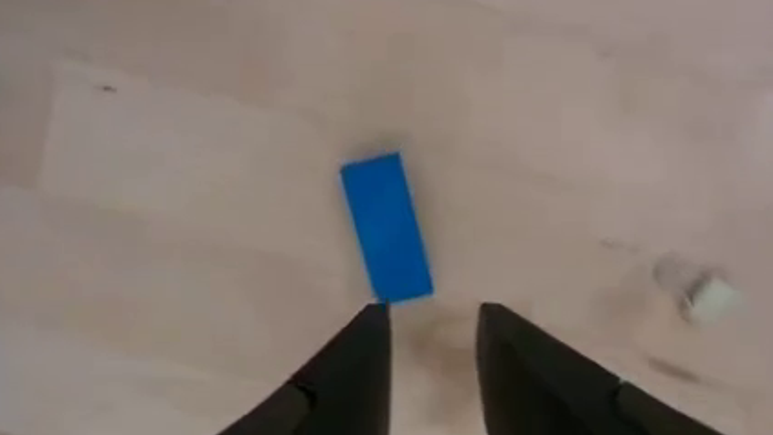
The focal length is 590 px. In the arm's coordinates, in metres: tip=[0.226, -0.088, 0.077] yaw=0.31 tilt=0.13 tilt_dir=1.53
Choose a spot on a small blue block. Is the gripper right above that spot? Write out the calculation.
Small blue block: at (375, 181)
Where the gripper would land: (384, 226)
Gap right in the picture ≈ -0.002 m
Gap up in the picture ≈ 0.013 m
Picture right, in the arm's axes = (cos(yaw), sin(yaw)) = (cos(0.31), sin(0.31)) = (0.952, 0.305)
Picture up, in the arm's axes = (-sin(yaw), cos(yaw)) = (-0.305, 0.952)
Move = gap right · picture right + gap up · picture up = -0.002 · (0.952, 0.305) + 0.013 · (-0.305, 0.952) = (-0.006, 0.012) m
Target = tip + move = (0.226, -0.088) + (-0.006, 0.012) = (0.220, -0.076) m
Length of the move = √((-0.006)² + 0.012²) = 0.013 m
Lined up (within 0.02 m)? 0.013 < 0.02, so yes
